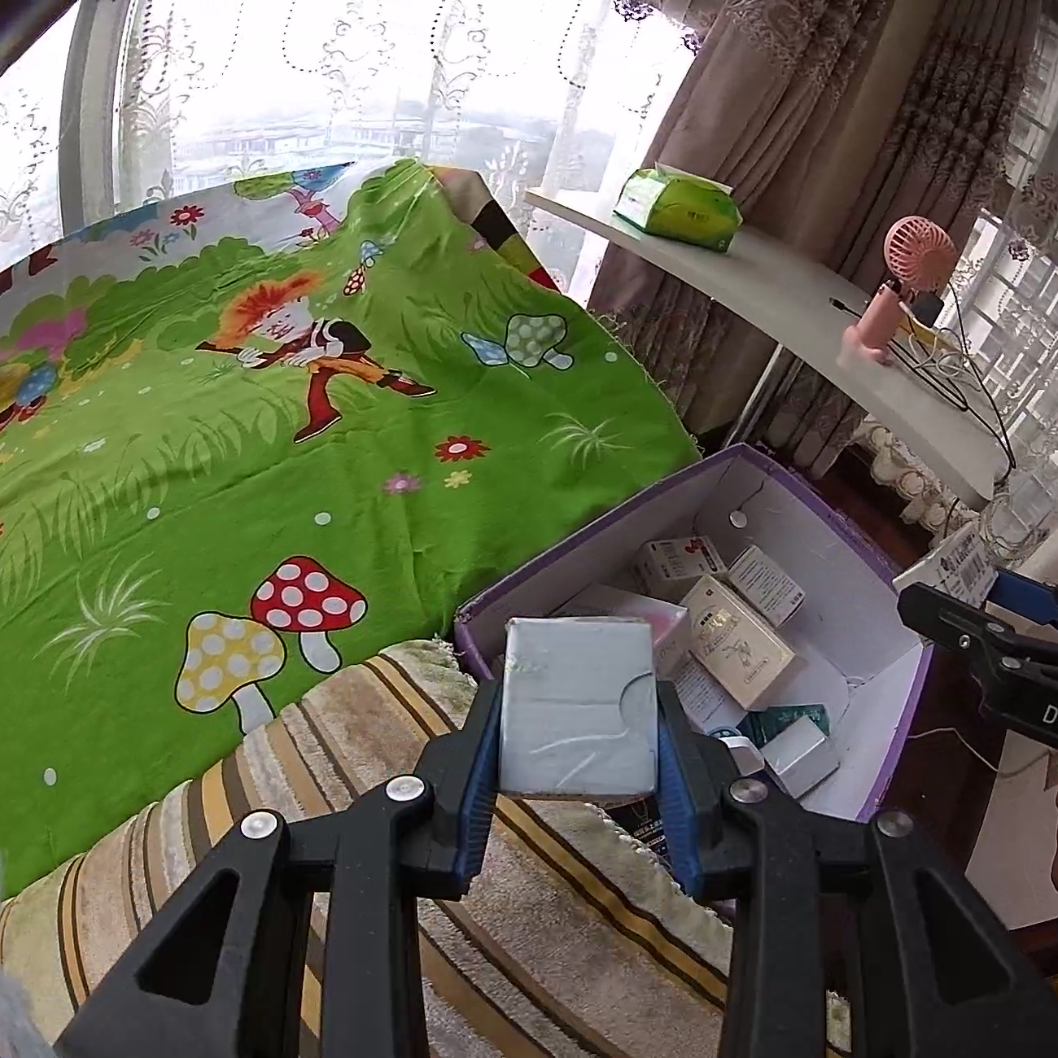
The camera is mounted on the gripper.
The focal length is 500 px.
Set the gripper width for the small grey box: how wide is it (millimeters)? Leave out the unit.
Answer: 34
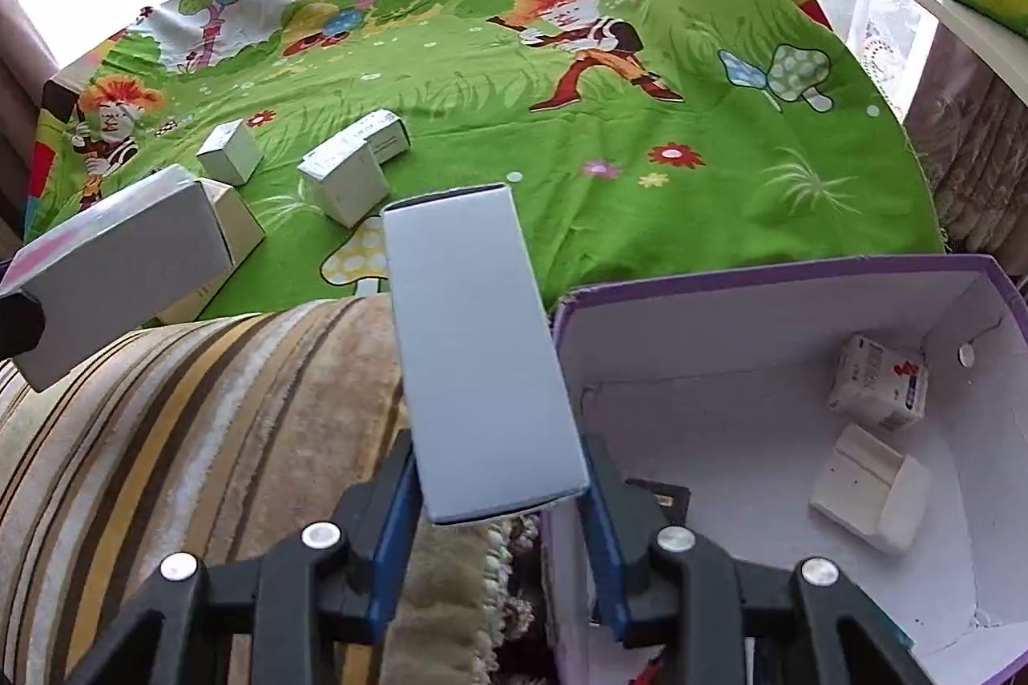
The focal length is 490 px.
Set the gripper width for the long pale-blue cardboard box: how wide is it (millimeters)? Leave out the unit.
Answer: 35
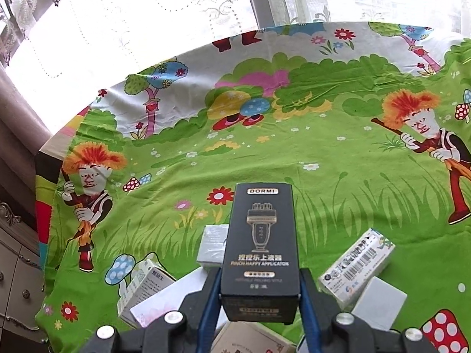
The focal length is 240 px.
Set the gripper width for the DORMI box: how wide is it (millimeters)? Leave out the unit.
Answer: 37
